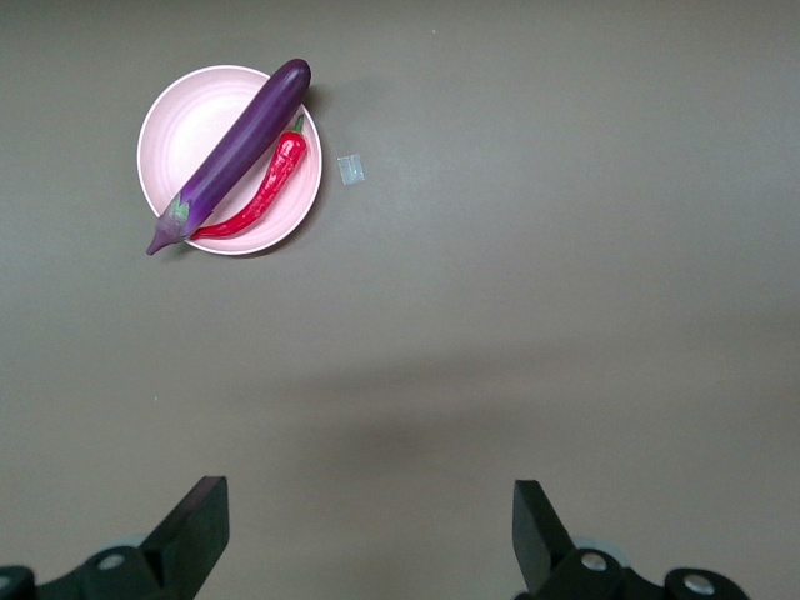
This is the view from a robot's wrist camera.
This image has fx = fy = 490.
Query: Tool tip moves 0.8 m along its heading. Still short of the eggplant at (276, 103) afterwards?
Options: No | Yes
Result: No
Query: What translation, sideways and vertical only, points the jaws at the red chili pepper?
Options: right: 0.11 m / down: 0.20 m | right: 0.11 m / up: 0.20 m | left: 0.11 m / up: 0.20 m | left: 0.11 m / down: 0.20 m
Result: left: 0.11 m / up: 0.20 m
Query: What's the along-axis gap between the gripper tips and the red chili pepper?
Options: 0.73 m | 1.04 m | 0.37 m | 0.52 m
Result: 0.37 m
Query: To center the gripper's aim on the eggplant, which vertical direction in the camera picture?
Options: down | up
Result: up
